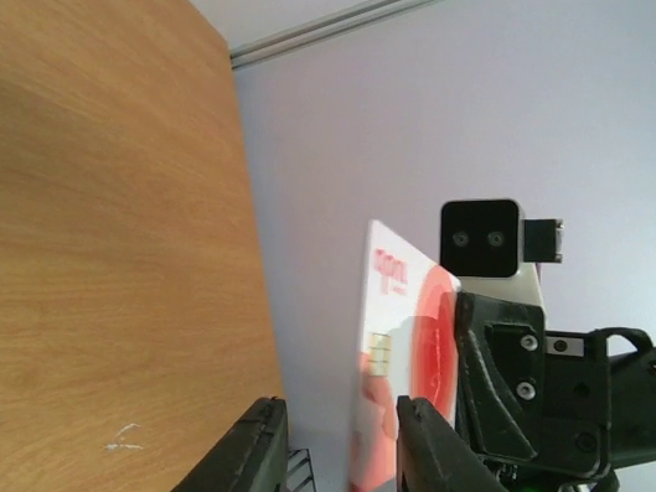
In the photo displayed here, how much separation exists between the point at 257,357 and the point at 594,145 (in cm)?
61.1

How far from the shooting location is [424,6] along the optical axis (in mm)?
855

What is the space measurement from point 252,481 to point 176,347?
50.1cm

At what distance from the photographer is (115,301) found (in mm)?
463

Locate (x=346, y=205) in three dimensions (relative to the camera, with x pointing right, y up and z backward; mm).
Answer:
(33, 70, -841)

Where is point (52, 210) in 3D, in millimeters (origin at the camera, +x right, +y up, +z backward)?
(-234, 30, -416)

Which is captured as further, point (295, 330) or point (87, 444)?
point (295, 330)

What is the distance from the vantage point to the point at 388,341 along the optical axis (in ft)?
0.346

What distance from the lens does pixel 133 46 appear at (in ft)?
1.964

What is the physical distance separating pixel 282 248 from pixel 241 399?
0.294 metres

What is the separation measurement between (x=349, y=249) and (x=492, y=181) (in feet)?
0.854

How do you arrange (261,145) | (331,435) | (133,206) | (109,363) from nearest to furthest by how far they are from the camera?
(109,363) < (133,206) < (331,435) < (261,145)

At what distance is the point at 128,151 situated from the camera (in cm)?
53.6

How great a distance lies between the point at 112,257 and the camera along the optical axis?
0.472 m

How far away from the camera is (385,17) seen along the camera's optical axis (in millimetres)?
873

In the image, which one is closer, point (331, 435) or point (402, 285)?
point (402, 285)

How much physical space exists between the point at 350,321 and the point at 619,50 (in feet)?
1.992

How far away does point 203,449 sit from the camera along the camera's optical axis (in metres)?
0.543

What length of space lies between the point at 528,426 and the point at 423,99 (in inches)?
28.56

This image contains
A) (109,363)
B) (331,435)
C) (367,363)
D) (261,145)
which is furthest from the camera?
(261,145)

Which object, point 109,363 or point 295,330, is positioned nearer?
point 109,363

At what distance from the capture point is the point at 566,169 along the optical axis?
29.49 inches

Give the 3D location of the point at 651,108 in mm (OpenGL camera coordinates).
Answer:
(493, 210, -724)
